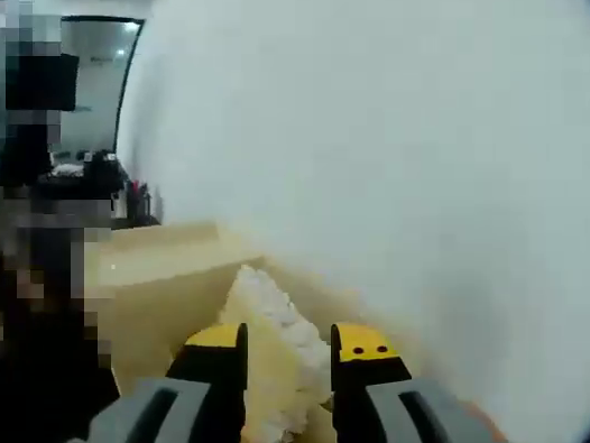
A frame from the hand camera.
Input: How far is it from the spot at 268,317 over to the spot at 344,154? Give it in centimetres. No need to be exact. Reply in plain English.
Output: The straight-line distance between the spot at 268,317 and the spot at 344,154 is 15 centimetres.
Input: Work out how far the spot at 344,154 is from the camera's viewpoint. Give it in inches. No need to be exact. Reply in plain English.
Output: The range from the camera to the spot at 344,154 is 8 inches.
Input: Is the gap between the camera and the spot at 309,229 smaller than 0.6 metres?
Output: yes
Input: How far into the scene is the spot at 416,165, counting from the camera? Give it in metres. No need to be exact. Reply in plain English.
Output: From the lens, the spot at 416,165 is about 0.16 metres away.
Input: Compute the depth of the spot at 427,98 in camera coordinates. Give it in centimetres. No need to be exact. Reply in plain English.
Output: The spot at 427,98 sits 15 centimetres from the camera.
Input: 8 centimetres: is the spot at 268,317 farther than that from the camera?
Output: yes
